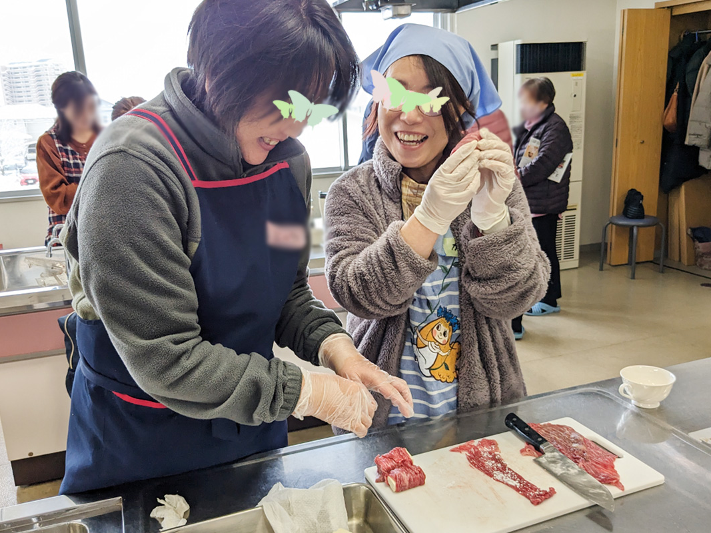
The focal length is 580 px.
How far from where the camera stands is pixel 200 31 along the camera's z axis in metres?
0.62

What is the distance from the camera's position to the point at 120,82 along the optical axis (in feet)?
1.89

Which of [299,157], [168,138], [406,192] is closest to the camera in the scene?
[168,138]

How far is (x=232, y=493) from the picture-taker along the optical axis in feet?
2.95

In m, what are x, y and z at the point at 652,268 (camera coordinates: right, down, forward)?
(2.41, 0.02, 4.66)

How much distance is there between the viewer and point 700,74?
4.21 metres

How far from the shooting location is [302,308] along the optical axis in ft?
3.49

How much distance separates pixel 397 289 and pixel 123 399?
18.9 inches

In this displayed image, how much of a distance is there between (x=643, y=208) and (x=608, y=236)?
0.33 m

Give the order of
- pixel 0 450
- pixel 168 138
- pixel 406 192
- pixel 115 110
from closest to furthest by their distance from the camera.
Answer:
1. pixel 115 110
2. pixel 168 138
3. pixel 406 192
4. pixel 0 450

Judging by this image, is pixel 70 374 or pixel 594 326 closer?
pixel 70 374

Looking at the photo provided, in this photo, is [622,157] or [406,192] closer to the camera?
[406,192]

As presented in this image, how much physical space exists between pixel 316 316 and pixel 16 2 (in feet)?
2.17

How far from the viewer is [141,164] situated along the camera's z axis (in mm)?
689

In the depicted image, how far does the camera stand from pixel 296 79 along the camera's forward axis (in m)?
0.65

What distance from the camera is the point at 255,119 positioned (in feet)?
2.27

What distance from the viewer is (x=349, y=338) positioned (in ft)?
3.42

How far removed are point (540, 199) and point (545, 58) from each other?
0.40 meters

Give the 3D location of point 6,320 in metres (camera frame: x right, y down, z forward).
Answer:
(-1.07, 0.17, 1.78)

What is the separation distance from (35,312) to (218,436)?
1.18m

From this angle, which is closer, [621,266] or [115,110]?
[115,110]

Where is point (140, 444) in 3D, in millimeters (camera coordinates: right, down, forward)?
(-342, 283, 920)

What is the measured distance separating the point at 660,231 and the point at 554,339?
7.45ft
